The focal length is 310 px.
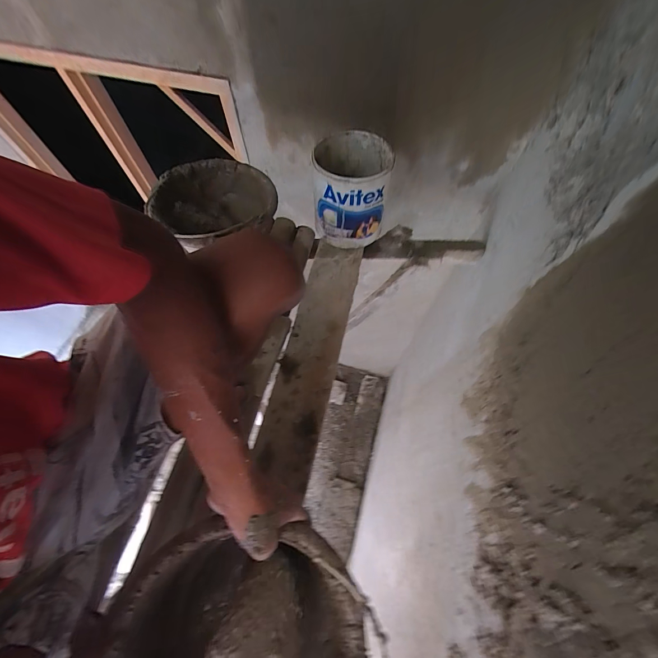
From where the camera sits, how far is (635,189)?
36.8 centimetres

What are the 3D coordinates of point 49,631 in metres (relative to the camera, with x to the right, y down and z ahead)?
(-0.248, 0.268, 0.277)

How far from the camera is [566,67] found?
65.8 centimetres

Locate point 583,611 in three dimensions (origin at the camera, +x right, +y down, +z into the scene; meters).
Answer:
(0.233, 0.259, 0.286)

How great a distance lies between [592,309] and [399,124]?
0.82 metres

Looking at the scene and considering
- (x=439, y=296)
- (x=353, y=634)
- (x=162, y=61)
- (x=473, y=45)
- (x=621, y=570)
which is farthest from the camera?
(x=439, y=296)

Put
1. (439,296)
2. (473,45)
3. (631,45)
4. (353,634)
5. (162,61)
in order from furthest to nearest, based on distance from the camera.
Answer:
(439,296)
(162,61)
(473,45)
(631,45)
(353,634)

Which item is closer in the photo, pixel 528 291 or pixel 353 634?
pixel 353 634

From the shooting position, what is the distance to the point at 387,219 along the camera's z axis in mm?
1083

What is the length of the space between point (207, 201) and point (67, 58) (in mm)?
888

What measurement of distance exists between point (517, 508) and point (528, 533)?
36 mm

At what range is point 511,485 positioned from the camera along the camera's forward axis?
1.473 feet

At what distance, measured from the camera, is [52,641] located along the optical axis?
27.6 cm

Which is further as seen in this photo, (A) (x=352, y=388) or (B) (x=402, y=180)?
(A) (x=352, y=388)

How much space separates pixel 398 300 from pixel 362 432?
4.696ft

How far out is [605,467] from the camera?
0.30 meters

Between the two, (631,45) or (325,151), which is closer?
(631,45)

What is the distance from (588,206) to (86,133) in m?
1.74

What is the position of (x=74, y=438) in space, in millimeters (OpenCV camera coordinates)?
(-241, 103, 296)

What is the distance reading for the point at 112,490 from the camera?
0.35m

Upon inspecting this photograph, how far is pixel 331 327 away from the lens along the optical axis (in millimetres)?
677

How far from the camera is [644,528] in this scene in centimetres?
24.9

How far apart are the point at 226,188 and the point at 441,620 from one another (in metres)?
0.98
